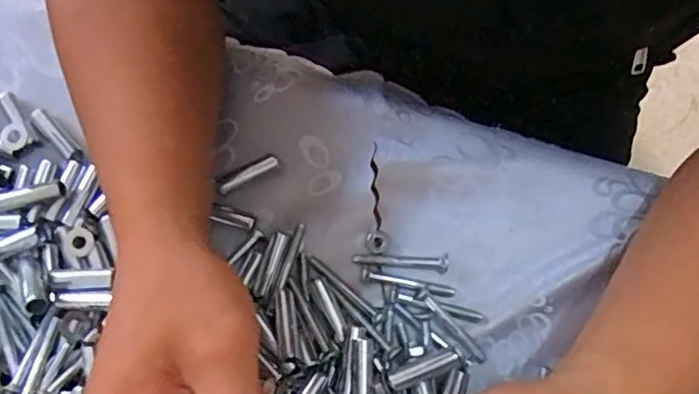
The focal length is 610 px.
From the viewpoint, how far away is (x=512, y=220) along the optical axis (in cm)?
37.2

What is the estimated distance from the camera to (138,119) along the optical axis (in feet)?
0.985

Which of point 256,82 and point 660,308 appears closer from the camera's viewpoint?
point 660,308

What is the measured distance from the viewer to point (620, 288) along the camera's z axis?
1.040 ft

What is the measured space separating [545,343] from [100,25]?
304 mm

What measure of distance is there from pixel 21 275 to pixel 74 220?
42 mm

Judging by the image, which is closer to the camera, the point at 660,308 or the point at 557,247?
the point at 660,308

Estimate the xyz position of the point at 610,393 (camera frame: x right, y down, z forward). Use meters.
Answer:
(0.115, 0.086, 0.268)

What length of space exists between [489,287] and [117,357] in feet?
0.704

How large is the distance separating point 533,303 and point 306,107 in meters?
0.185

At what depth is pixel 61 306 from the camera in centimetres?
34.6

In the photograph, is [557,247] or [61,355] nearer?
[61,355]

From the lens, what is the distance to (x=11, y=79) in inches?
15.59

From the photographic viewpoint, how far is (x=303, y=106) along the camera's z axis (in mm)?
390

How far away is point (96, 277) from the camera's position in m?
0.345

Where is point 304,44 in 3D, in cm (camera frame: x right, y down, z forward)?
(-4.2, -14.1, 56.6)

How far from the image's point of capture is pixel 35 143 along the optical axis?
37.9cm

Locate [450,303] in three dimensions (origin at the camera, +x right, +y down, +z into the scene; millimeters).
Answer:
(60, 63, 361)

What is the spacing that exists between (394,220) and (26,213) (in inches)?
8.75

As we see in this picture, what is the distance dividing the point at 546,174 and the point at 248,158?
0.186 metres

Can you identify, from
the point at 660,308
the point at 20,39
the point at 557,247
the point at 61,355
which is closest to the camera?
the point at 660,308

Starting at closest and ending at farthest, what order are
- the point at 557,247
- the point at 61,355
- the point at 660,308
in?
the point at 660,308 < the point at 61,355 < the point at 557,247

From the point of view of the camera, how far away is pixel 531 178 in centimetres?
37.7
